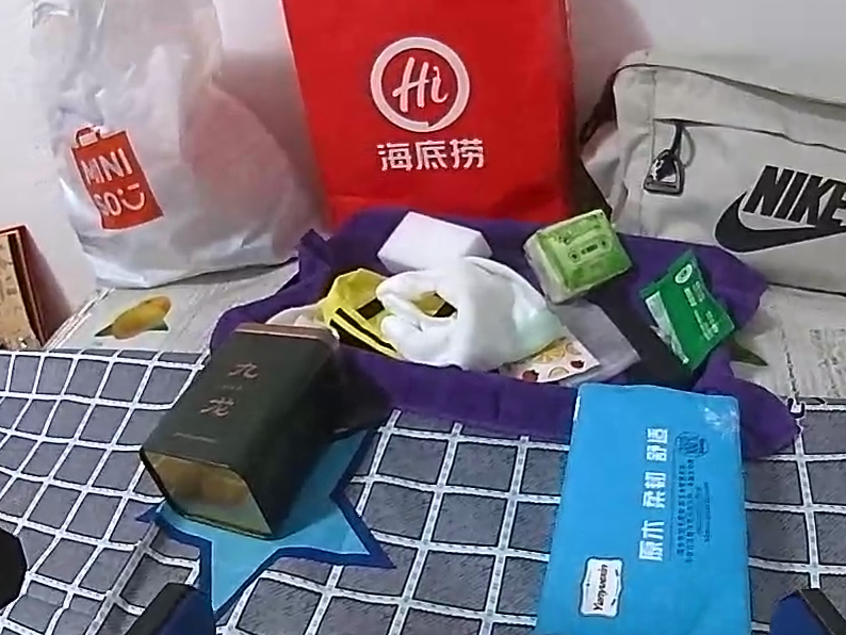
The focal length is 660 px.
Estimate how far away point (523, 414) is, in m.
0.396
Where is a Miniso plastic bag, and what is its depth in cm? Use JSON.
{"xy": [174, 179], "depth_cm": 49.1}
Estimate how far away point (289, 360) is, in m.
0.380
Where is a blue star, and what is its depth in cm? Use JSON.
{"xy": [322, 531], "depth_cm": 36.0}
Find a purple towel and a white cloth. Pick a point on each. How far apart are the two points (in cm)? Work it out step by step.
Purple towel: pixel (440, 391), depth ≈ 40.5 cm
White cloth: pixel (500, 319), depth ≈ 42.4 cm
Gap across the image ≈ 6.0 cm
Depth gap = 42.4 - 40.5 = 1.9 cm
Distance = sqrt(gap across the image^2 + depth gap^2) = sqrt(6.0^2 + 1.9^2) = 6.3 cm
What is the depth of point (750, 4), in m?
0.517
